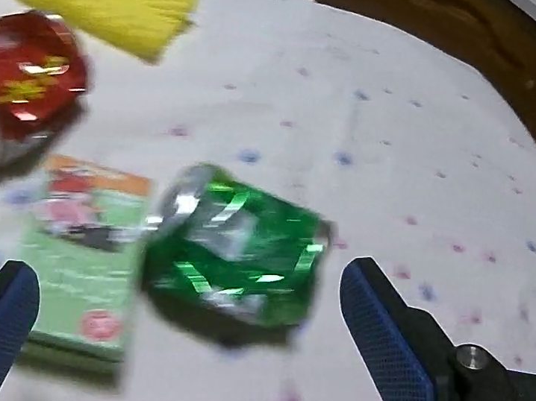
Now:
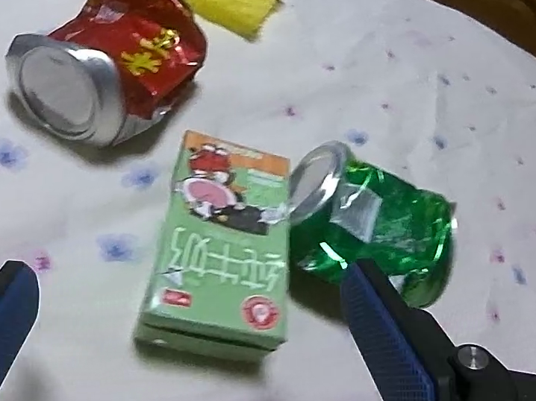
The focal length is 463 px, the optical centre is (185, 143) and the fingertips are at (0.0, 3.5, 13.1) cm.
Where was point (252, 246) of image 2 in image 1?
[101, 263]
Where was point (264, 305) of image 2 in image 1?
[103, 319]
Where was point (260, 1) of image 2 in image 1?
[162, 24]
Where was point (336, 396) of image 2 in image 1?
out of view
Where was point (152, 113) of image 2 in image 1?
[30, 138]
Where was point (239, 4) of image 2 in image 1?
[139, 27]
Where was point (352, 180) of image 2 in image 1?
[220, 200]
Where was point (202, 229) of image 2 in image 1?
[53, 247]
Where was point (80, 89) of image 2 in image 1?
out of view
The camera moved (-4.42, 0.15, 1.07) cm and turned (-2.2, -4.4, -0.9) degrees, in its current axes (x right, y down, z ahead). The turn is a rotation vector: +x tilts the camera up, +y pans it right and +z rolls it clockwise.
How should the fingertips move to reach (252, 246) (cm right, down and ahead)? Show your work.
Match in image 1: (101, 263)
Lens distortion: small
With the camera's turn undone = (101, 263) rotated by (2.2, 4.4, 0.9) degrees = (136, 242)
Disparity in x = 136 - 252 = -116 px
Pixels from centre = 136 - 185 = -49 px
Depth = (focal length · move right - pixels from centre · move ahead) / disparity = (463 · (-4.42) - (-49) · 1.07) / (-116) = (-2046.46 - (-52.43)) / (-116) = -1994.03 / (-116) = 17.2 cm
Right of the camera = (x - centre x) · depth / focal length = (252 - 185) · 17.2 / 463 = 2.5 cm
Down from the camera = (y - centre y) · depth / focal length = (246 - 143) · 17.2 / 463 = 3.8 cm
From the fingertips = (right, down, depth) - fingertips = (2.5, 3.8, 17.2) - (0.0, 3.5, 13.1) = (2.5, 0.3, 4.1) cm
Between the fingers? no
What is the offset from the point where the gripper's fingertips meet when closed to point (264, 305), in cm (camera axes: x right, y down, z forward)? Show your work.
Match in image 1: (103, 319)
Lens distortion: large, but it mostly cancels out here
With the camera's turn undone = (103, 319) rotated by (2.2, 4.4, 0.9) degrees = (138, 296)
Disparity in x = 138 - 264 = -126 px
Pixels from centre = 138 - 185 = -47 px
Depth = (focal length · move right - pixels from centre · move ahead) / disparity = (463 · (-4.42) - (-47) · 1.07) / (-126) = (-2046.46 - (-50.29)) / (-126) = -1996.17 / (-126) = 15.8 cm
Right of the camera ≈ 2.9 cm
Down from the camera ≈ 5.9 cm
From the fingertips = (right, down, depth) - fingertips = (2.9, 5.9, 15.8) - (0.0, 3.5, 13.1) = (2.9, 2.4, 2.7) cm
Between the fingers? no
